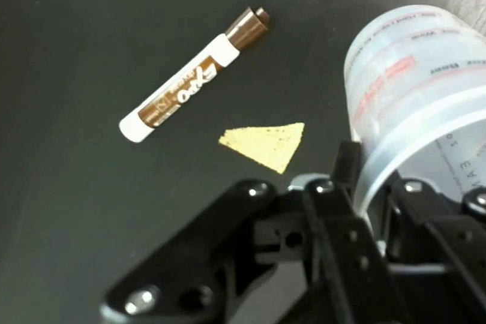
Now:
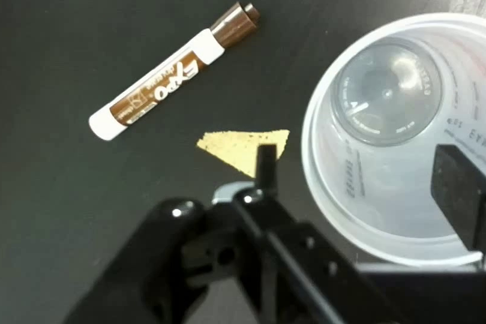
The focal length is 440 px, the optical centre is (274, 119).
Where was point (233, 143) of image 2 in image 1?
[252, 138]
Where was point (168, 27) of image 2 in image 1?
[186, 34]
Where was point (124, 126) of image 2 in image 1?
[152, 128]
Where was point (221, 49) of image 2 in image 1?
[237, 52]
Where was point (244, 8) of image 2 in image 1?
[255, 12]
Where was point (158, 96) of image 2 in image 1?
[180, 99]
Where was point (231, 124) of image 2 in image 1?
[250, 120]
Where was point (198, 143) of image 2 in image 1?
[220, 139]
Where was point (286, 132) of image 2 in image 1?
[301, 125]
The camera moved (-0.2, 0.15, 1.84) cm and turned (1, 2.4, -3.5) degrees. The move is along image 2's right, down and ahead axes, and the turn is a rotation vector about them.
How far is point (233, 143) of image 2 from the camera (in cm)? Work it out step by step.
Same point in image 1: (252, 138)
Lens distortion: small
Corrected for the turn = (252, 138) rotated by (-1, -2.4, 3.5) degrees = (232, 144)
Shift in x = 232 - 233 = -1 px, too small to triangulate
Depth ~ 28.0 cm
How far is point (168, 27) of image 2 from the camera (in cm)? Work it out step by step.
Same point in image 1: (186, 34)
Lens distortion: small
Corrected for the turn = (186, 34) rotated by (-1, -2.4, 3.5) degrees = (172, 35)
Shift in y = 35 - 27 = 8 px, too small to triangulate
Depth ~ 26.5 cm
